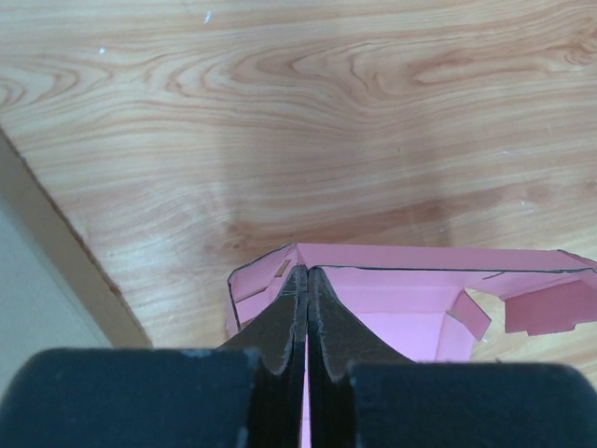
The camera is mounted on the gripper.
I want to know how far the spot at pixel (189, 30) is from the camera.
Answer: It's 24.4 cm away.
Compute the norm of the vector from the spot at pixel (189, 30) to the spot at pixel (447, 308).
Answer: The distance is about 23.8 cm.
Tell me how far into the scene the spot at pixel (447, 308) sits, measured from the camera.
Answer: About 26.1 cm.
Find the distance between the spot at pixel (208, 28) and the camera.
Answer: About 24.6 cm from the camera.
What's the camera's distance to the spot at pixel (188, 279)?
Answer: 25.4 cm.
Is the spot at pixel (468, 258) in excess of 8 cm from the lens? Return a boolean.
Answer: true
